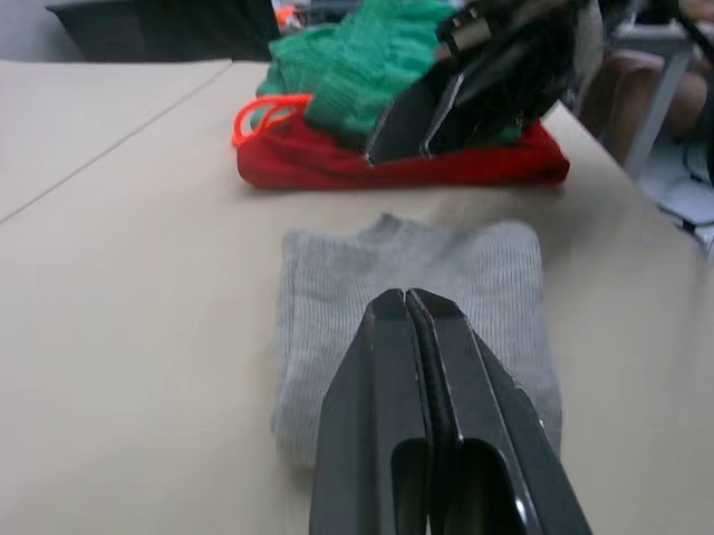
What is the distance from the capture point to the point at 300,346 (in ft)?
0.415

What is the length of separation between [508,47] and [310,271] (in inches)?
4.79

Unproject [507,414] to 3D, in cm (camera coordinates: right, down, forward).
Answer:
(2.1, 2.0, 6.0)

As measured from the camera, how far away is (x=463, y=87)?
0.169 meters

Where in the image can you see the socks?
(413, 279)

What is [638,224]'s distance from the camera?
0.895ft

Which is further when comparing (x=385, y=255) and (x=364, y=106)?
(x=364, y=106)

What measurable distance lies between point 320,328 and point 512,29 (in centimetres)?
14.2

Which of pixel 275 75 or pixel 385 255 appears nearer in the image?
pixel 385 255

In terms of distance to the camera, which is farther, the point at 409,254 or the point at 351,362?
the point at 409,254

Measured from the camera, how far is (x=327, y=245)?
0.517 ft

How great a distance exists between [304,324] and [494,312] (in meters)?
0.058

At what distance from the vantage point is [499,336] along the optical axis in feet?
0.412

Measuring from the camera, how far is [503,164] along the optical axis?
0.936ft

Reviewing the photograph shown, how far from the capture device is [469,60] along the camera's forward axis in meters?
0.176

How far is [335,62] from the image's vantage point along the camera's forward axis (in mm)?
266

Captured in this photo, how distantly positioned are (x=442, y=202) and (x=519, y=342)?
0.602 ft

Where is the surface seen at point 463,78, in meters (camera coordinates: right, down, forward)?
(0.043, -0.073, 0.170)
